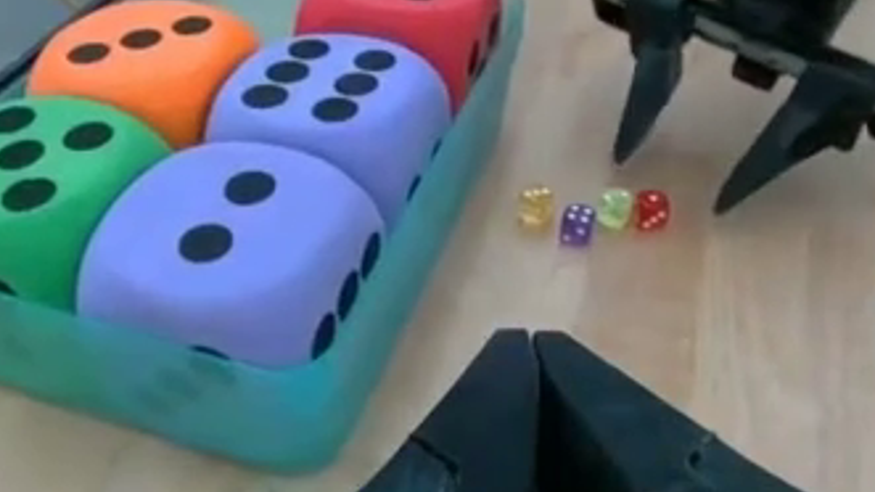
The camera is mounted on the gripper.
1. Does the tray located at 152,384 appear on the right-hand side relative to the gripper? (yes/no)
no
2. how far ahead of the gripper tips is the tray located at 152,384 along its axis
13.6 cm
